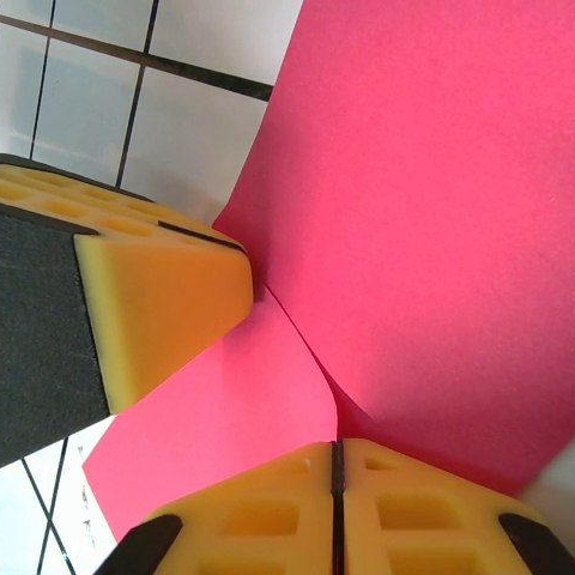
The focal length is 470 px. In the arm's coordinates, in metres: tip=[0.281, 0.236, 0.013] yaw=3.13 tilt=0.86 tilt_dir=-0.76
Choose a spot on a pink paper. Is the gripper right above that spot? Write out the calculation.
Pink paper: pixel (471, 204)
Going straight down, the gripper lands at: (356, 461)
Error right in the picture ≈ 0.028 m
Error up in the picture ≈ 0.047 m
Picture right, in the arm's axes = (cos(yaw), sin(yaw)) = (cos(3.13), sin(3.13)) = (-1.000, 0.012)
Picture up, in the arm's axes = (-sin(yaw), cos(yaw)) = (-0.012, -1.000)
Move = error right × picture right + error up × picture up = 0.028 × (-1.000, 0.012) + 0.047 × (-0.012, -1.000) = (-0.029, -0.047) m
Goal = tip + move = (0.281, 0.236) + (-0.029, -0.047) = (0.252, 0.189) m
Length of the move = √((-0.029)² + (-0.047)²) = 0.055 m
Lined up (within 0.02 m)? 0.055 ≥ 0.02, so no
